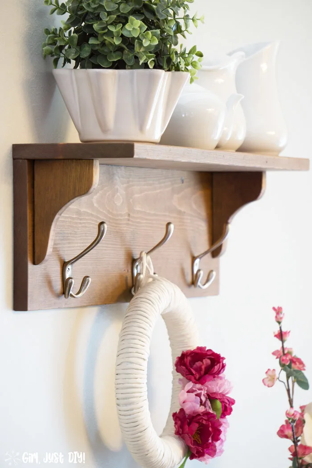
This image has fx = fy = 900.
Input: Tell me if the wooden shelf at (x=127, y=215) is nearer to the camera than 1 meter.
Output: no
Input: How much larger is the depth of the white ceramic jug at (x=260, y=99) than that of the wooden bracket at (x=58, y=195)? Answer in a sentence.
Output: Along the optical axis, the white ceramic jug at (x=260, y=99) is offset behind the wooden bracket at (x=58, y=195) by 0.24 meters.
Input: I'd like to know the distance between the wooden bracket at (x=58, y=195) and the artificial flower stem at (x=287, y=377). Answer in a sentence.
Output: The wooden bracket at (x=58, y=195) and the artificial flower stem at (x=287, y=377) are 0.40 meters apart.
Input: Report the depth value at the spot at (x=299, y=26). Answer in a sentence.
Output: The z-distance from the camera to the spot at (x=299, y=26) is 1.82 meters.
